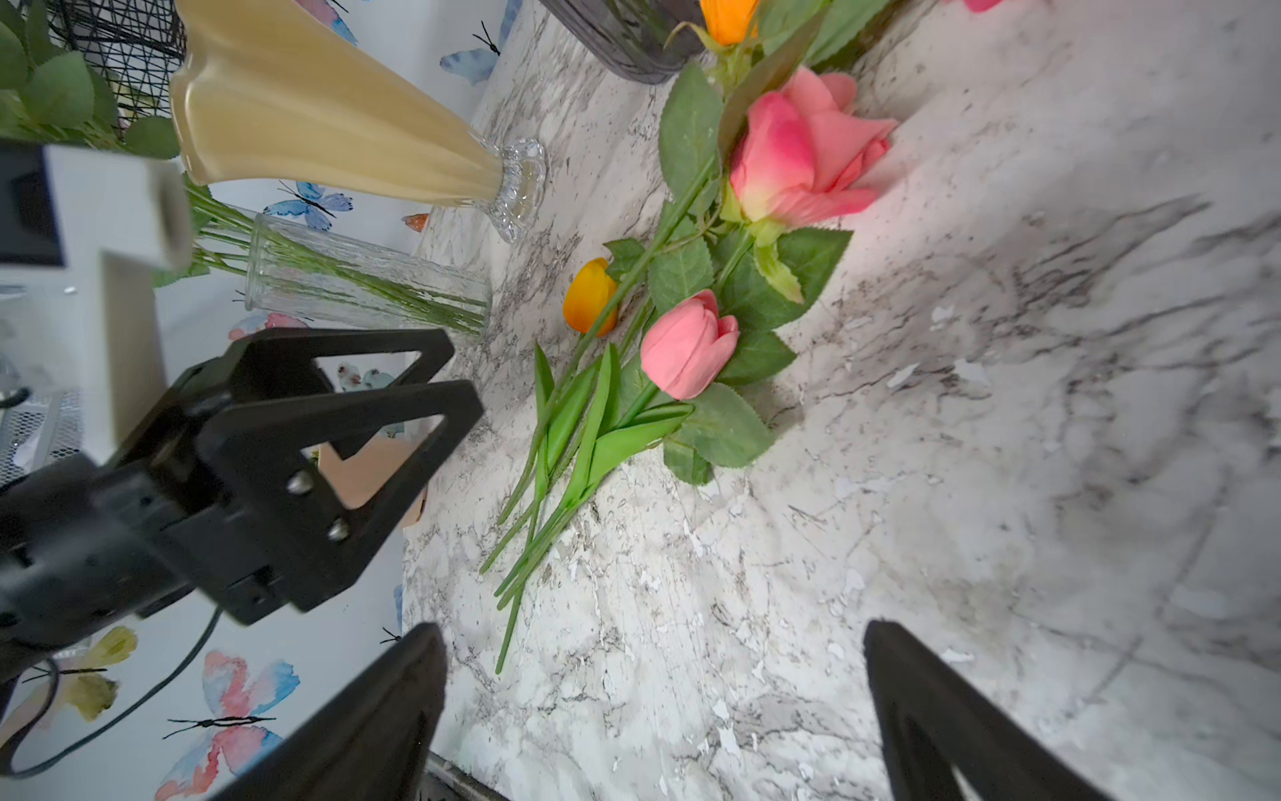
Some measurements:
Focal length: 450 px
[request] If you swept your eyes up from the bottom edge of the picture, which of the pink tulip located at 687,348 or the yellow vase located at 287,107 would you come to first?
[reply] The pink tulip
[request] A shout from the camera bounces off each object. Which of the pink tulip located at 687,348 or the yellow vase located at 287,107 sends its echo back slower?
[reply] The yellow vase
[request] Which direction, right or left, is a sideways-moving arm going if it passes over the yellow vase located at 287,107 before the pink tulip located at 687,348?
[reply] Right
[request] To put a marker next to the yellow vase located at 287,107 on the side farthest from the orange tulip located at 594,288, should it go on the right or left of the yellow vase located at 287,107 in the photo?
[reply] Left
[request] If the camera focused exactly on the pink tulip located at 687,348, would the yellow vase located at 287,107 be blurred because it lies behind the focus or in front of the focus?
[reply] Behind the focus
